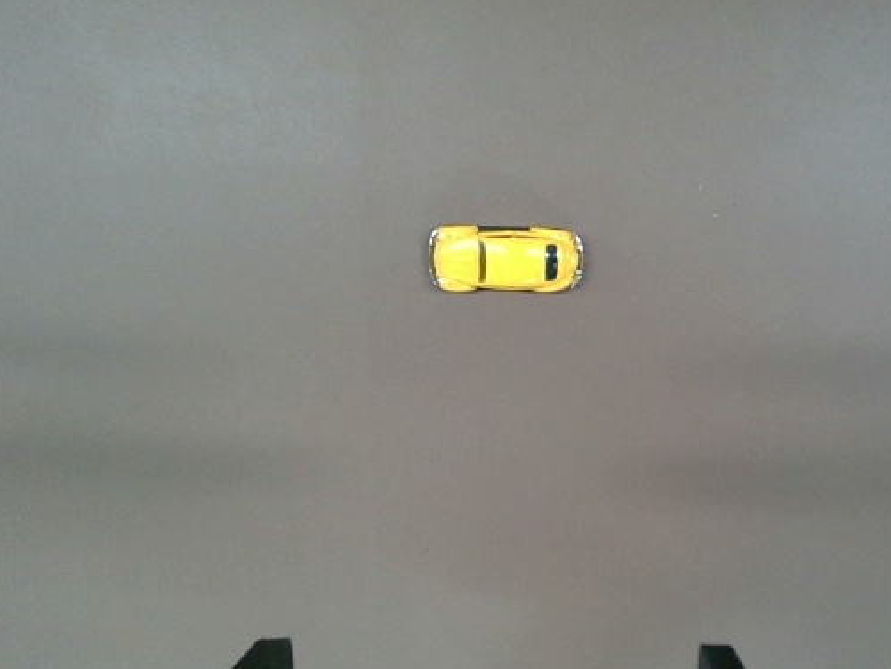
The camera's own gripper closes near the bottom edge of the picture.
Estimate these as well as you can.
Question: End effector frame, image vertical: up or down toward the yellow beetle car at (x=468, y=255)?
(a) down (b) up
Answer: (b) up

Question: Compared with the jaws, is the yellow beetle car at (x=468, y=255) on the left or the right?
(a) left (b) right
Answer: (a) left

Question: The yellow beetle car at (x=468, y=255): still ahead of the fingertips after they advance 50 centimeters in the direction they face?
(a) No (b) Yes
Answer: (a) No

